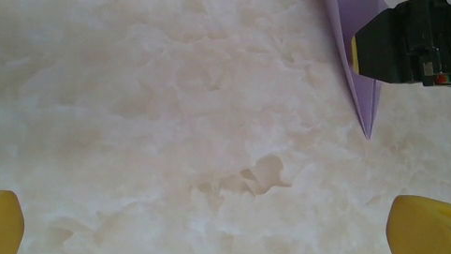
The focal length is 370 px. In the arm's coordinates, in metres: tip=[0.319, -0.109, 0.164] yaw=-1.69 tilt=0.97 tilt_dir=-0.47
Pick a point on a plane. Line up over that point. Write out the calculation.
Plane: pixel (348, 1)
Going straight down, the gripper lands at: (88, 231)
Error right in the image ≈ 0.234 m
Error up in the image ≈ 0.227 m
Image right, in the arm's axes = (cos(yaw), sin(yaw)) = (cos(-1.69), sin(-1.69)) = (-0.119, -0.993)
Image up, in the arm's axes = (-sin(yaw), cos(yaw)) = (0.993, -0.119)
Move = error right × image right + error up × image up = 0.234 × (-0.119, -0.993) + 0.227 × (0.993, -0.119) = (0.198, -0.259) m
New position = tip + move = (0.319, -0.109) + (0.198, -0.259) = (0.517, -0.368) m
Length of the move = √(0.198² + (-0.259)²) = 0.326 m
Lined up before the move (within 0.02 m)? 0.326 ≥ 0.02, so no
